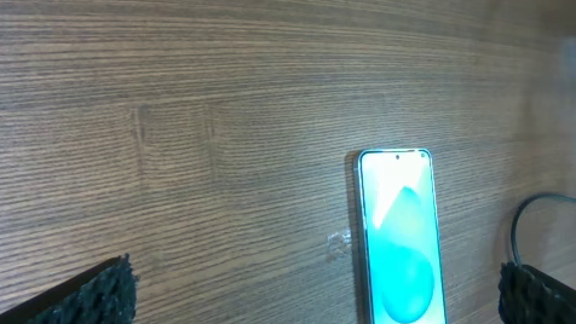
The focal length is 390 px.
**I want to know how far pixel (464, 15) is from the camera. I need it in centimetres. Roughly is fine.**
34 cm

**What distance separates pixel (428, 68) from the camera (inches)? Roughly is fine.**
12 in

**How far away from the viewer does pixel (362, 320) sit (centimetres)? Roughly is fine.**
26 cm

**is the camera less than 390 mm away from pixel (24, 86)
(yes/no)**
yes

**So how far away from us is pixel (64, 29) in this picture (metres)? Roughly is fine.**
0.19 m

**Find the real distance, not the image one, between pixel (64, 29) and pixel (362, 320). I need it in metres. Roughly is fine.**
0.24 m

